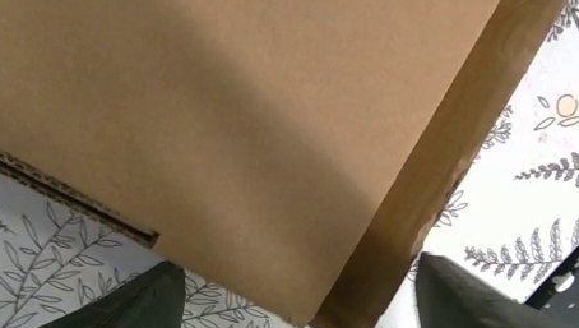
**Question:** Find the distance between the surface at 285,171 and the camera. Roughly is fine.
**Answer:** Roughly 12 cm.

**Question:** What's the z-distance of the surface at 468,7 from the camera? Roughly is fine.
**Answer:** Roughly 13 cm.

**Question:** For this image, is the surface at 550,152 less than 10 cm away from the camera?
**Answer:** No.

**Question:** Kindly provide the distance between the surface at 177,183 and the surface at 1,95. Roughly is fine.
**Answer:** Roughly 4 cm.

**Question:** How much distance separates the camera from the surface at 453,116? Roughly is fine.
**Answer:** Roughly 13 cm.

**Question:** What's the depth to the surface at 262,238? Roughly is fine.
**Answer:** Roughly 12 cm.

